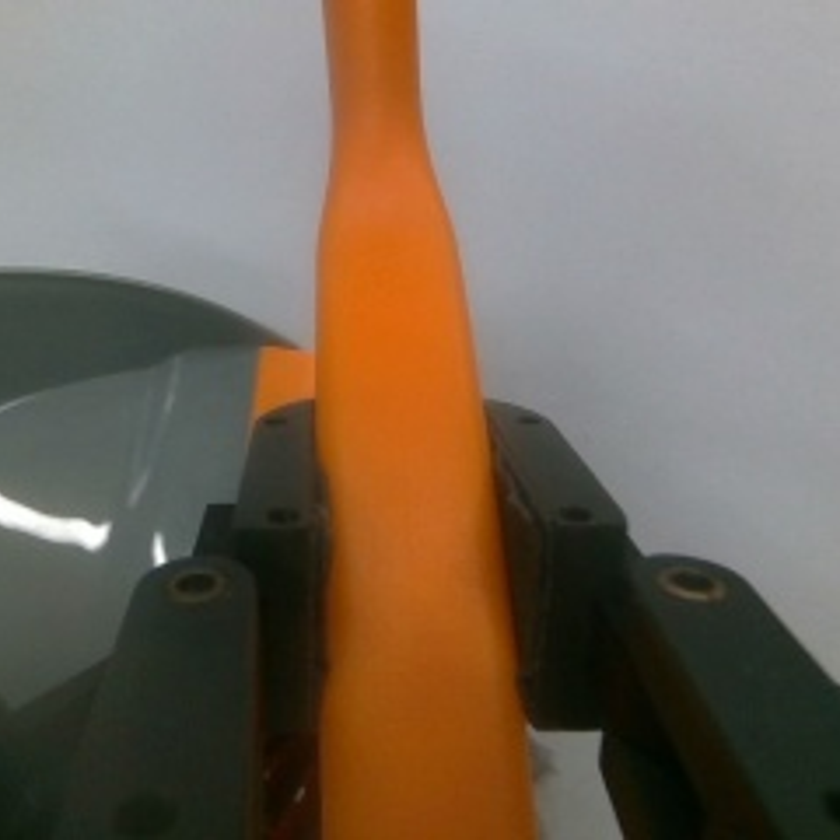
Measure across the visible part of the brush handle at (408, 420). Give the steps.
Actual span: about 2.1 cm
Edges: (315, 427), (483, 416)
Apparent span = sqrt((483 - 315)^2 + (427 - 416)^2) = 168 px
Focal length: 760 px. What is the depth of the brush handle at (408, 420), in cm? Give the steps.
Depth = focal length * actual span / apparent span = 760 * 2.1 / 168 = 9.5 cm
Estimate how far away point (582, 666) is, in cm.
7.6
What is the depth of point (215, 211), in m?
0.218
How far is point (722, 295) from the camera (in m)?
0.195
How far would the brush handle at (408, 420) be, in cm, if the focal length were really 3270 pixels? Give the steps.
Depth = focal length * actual span / apparent span = 3270 * 2.1 / 168 = 40.9 cm
